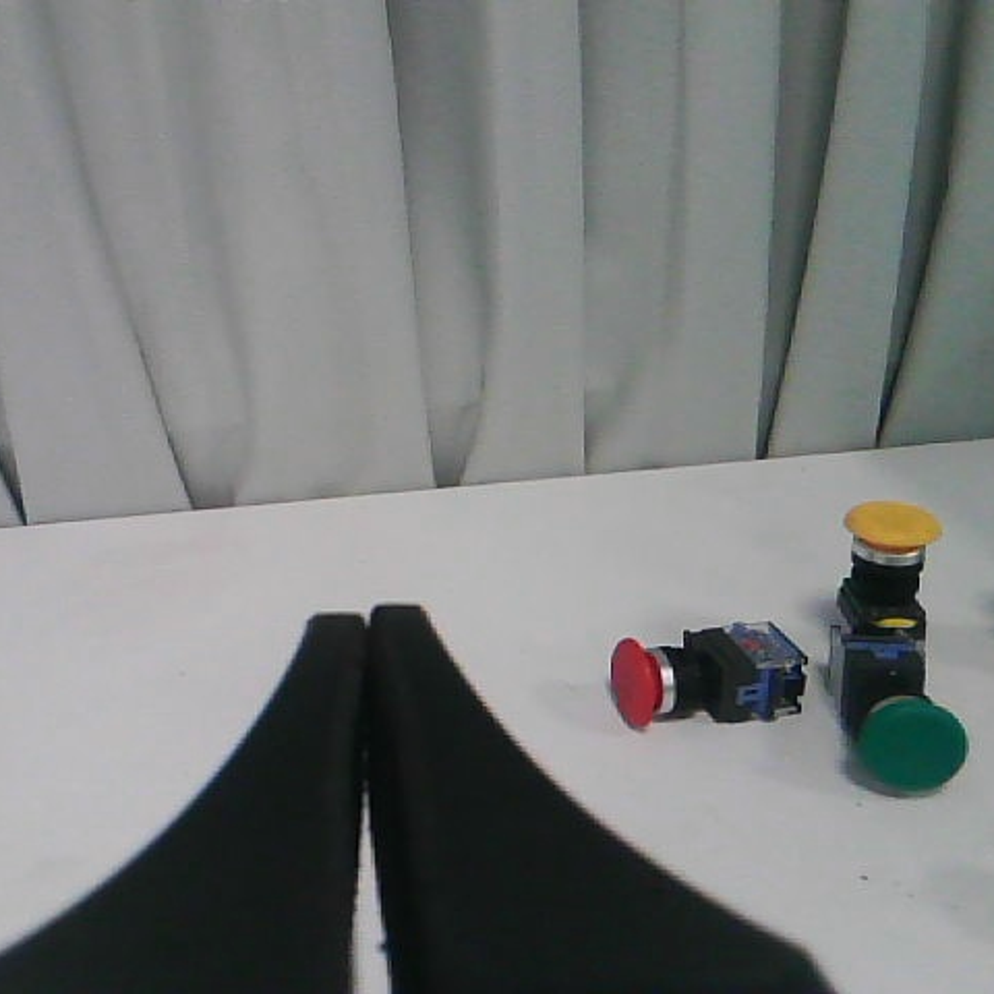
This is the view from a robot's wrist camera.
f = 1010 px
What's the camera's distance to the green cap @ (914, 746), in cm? ~38.3 centimeters
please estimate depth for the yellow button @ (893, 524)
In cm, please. ~44.0 centimeters
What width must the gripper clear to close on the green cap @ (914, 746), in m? ~0.037 meters
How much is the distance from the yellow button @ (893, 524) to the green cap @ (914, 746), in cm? ~10.0 centimeters
